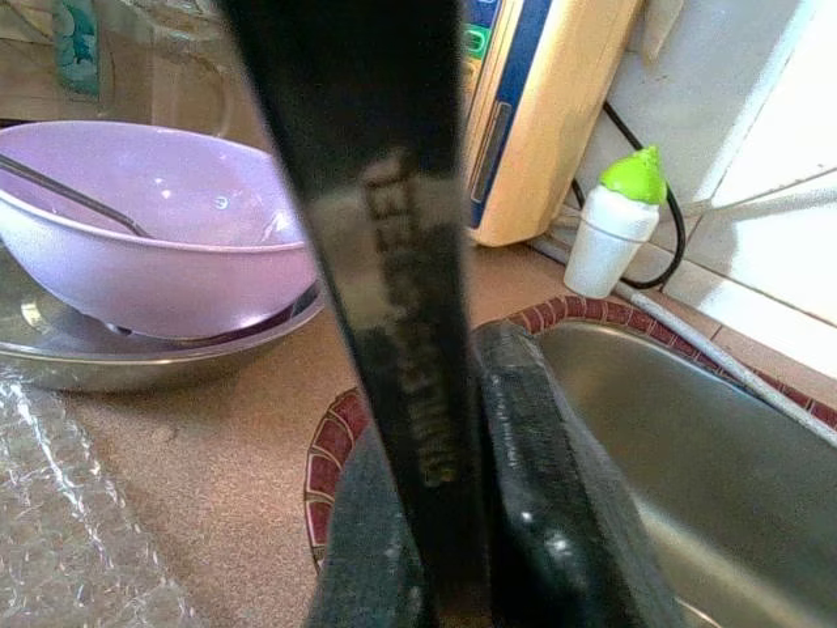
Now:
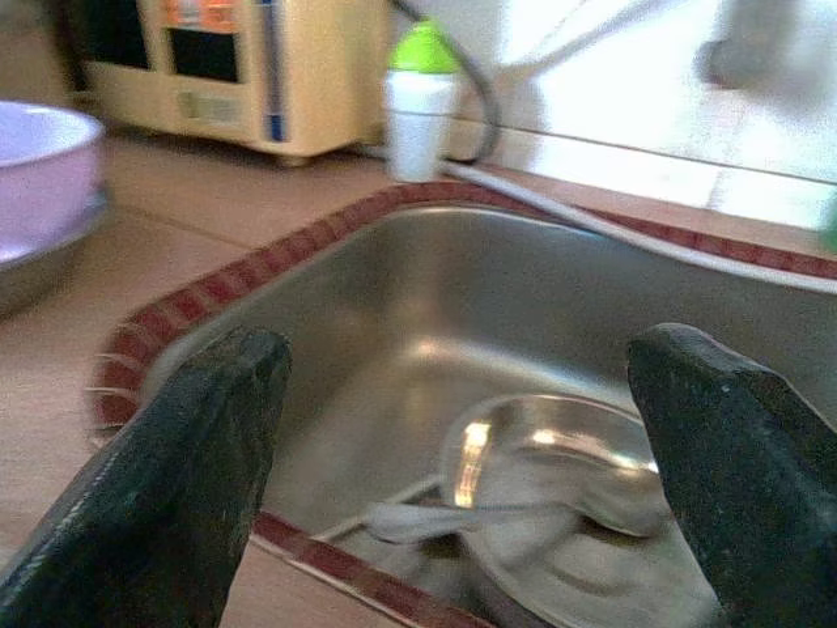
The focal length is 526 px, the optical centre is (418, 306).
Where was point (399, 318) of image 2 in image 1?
hidden
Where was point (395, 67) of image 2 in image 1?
[603, 184]
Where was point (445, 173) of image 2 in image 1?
[620, 295]
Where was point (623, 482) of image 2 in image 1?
out of view
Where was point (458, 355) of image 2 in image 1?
hidden
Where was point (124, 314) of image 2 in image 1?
[332, 399]
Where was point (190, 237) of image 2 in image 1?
hidden
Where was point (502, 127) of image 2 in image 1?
[683, 260]
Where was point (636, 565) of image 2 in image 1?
out of view
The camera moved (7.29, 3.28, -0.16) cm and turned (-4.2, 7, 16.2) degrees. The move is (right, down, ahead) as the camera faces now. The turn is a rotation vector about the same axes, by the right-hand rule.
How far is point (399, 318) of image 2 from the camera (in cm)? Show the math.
Same point in image 1: hidden, so can't triangulate
Estimated depth ~ 42.9 cm
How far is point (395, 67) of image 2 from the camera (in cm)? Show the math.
Same point in image 1: (603, 184)
Lens distortion: small
With the camera's turn undone = (603, 184) rotated by (4.2, -7, -16.2) degrees = (492, 110)
Shift in x = 492 - 395 = 97 px
Pixels from centre = 492 - 418 = 74 px
Depth = (focal length * move right - pixels from centre * move ahead) / shift = (526 * 7.29 - 74 * (-0.16)) / 97 = (3834.54 - (-11.84)) / 97 = 3846.38 / 97 = 39.7 cm
